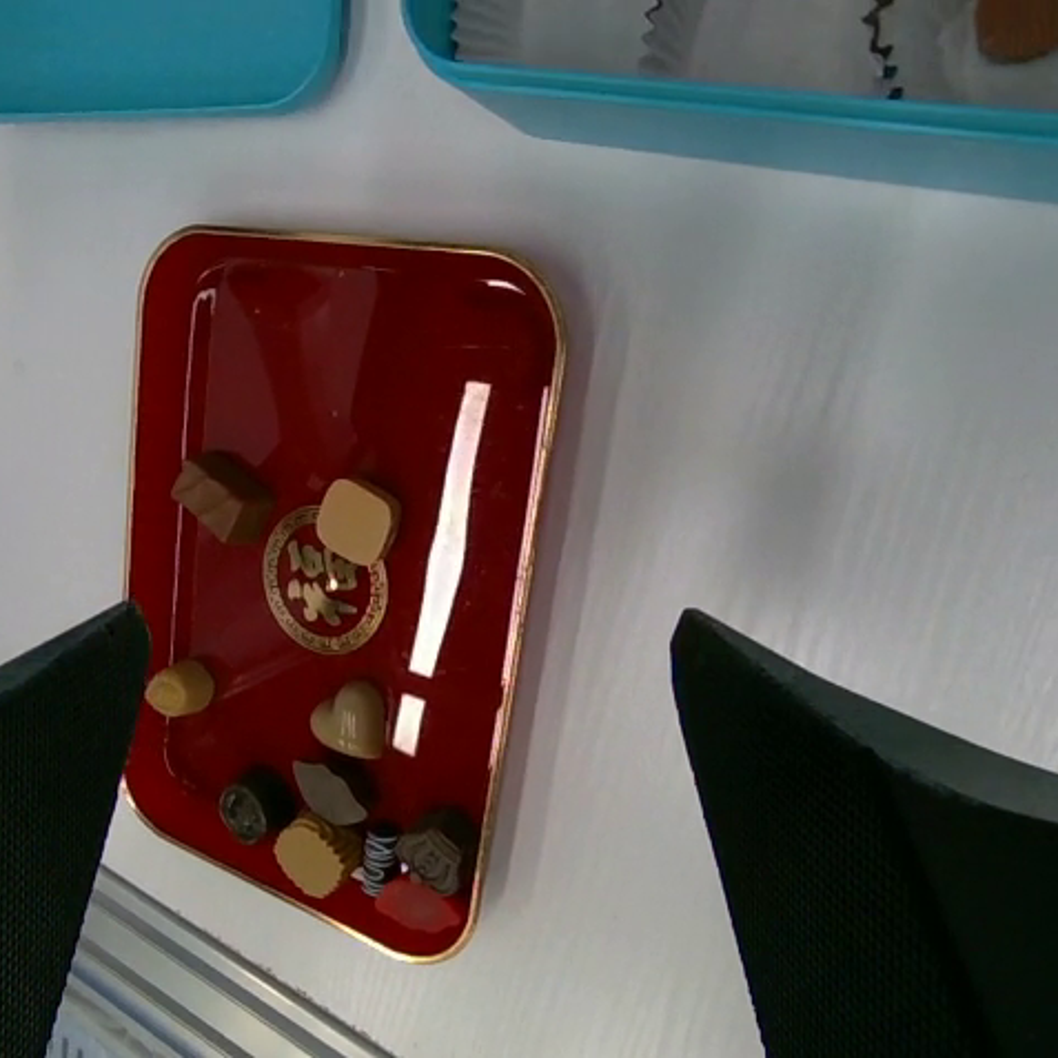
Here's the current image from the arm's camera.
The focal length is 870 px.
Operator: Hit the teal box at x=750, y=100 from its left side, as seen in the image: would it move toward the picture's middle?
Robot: No
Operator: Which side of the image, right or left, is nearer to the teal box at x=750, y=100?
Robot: Right
